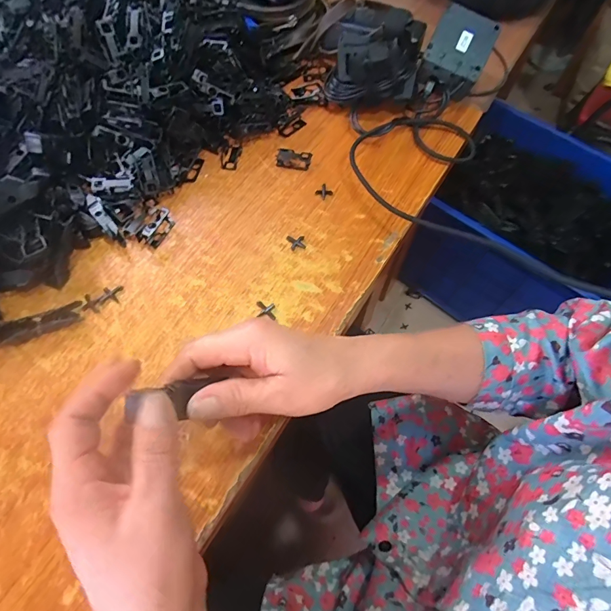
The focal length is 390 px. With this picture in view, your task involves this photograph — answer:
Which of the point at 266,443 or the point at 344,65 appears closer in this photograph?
the point at 266,443

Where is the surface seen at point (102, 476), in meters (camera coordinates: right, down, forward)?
(-0.107, 0.090, 0.205)

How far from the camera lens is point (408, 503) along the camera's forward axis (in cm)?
39.6

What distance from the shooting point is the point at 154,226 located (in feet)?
1.26

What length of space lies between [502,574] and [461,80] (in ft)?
1.65

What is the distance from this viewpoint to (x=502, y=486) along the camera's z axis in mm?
323

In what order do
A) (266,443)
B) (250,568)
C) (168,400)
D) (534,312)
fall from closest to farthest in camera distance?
(168,400) < (266,443) < (534,312) < (250,568)

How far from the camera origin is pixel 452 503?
0.39 metres

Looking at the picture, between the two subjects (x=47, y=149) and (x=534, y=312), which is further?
(x=47, y=149)

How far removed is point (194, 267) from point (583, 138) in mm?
1088

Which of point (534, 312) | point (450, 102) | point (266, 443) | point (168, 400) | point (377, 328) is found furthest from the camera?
point (377, 328)

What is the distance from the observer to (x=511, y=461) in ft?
1.06

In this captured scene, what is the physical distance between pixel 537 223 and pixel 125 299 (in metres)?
0.91

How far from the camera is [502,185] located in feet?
3.15

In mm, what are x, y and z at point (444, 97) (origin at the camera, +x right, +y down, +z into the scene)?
(170, -255, 478)

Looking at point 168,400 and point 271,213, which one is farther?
point 271,213

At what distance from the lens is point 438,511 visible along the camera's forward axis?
0.39 m

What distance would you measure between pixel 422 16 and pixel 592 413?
74.0cm

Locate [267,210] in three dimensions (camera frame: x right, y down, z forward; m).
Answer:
(-0.040, -0.101, 0.417)

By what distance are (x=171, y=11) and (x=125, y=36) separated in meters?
0.06

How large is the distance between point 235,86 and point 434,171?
250mm

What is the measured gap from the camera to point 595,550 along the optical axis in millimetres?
208

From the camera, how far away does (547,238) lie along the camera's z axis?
89.2 centimetres
